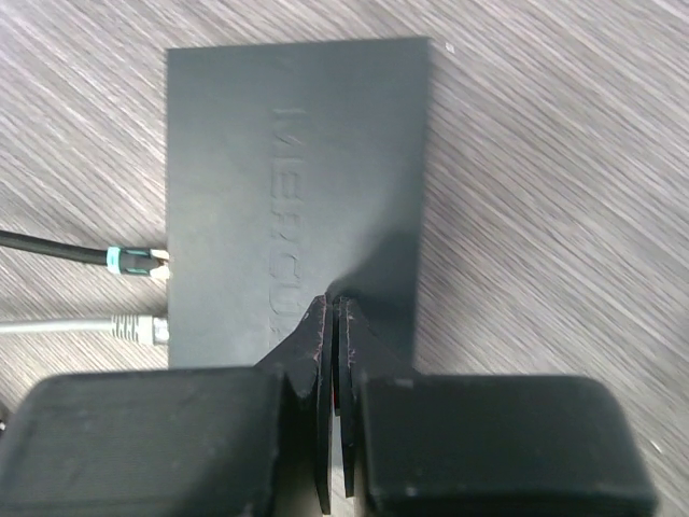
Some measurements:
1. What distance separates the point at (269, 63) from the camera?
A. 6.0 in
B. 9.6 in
A
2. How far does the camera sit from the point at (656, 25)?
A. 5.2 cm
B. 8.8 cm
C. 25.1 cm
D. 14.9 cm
D
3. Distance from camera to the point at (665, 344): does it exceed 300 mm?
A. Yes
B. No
B
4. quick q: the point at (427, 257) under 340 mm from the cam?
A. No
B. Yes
B
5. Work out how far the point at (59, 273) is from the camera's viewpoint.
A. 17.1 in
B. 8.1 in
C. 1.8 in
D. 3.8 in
B
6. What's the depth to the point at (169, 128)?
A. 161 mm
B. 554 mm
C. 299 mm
A
